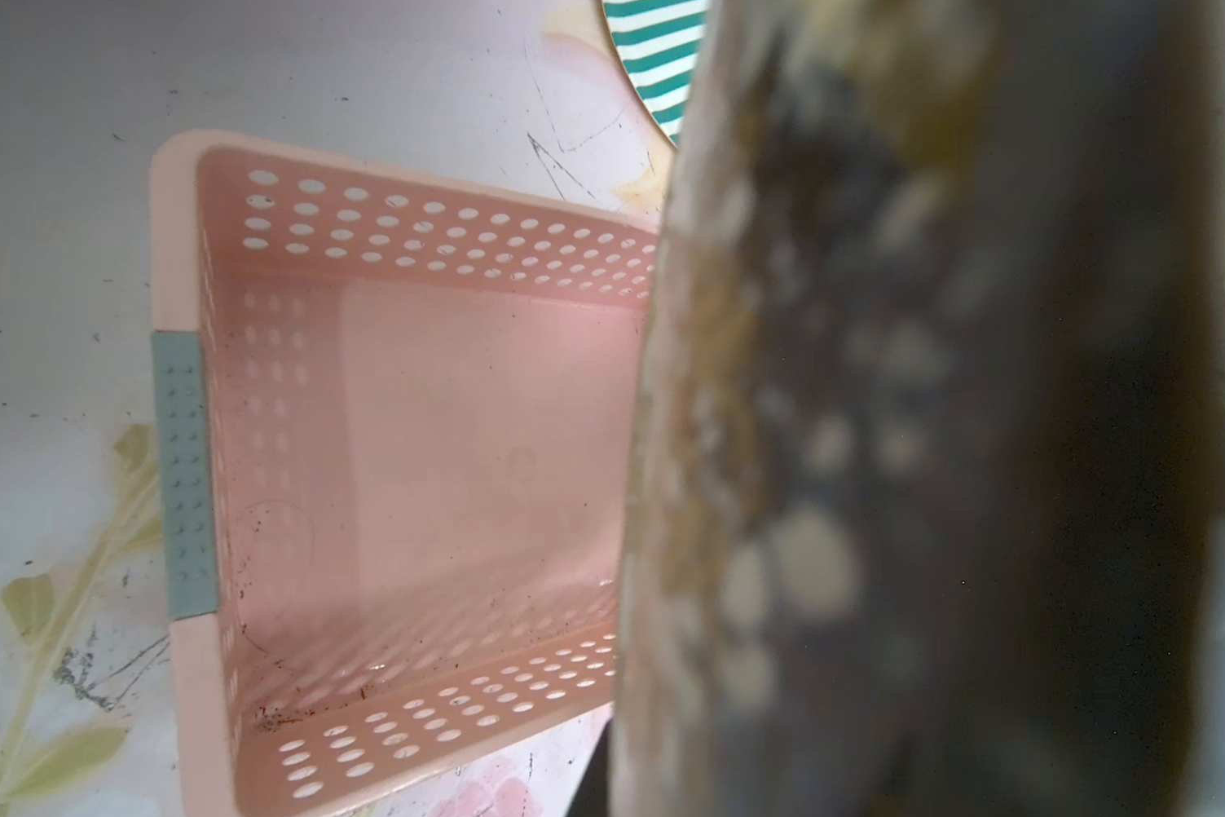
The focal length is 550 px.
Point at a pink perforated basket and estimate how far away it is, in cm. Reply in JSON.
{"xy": [415, 483], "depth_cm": 27.4}
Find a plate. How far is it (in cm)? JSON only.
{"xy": [661, 30], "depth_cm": 44.4}
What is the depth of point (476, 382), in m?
0.30
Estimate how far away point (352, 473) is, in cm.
25.8
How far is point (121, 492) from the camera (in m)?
0.21
